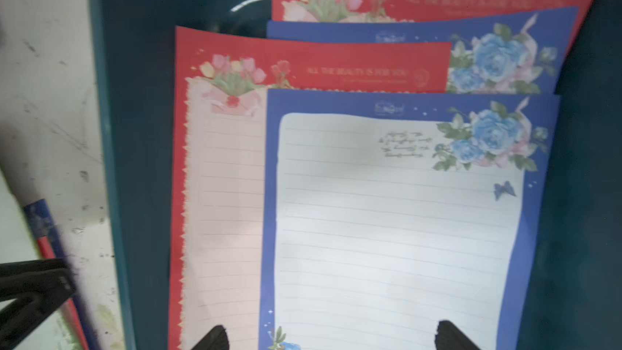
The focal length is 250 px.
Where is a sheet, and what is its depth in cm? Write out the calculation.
Position in the image: (404, 183)
Opposite edges: (262, 252), (531, 263)
Size in pixels = √((531 - 262)² + (263 - 252)²) = 269 px
True size ≈ 16.9 cm
Depth = focal length × true size / size in pixels = 250 × 16.9 / 269 = 15.7 cm
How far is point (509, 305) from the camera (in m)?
0.149
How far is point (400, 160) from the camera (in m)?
0.153
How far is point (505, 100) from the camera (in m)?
0.133
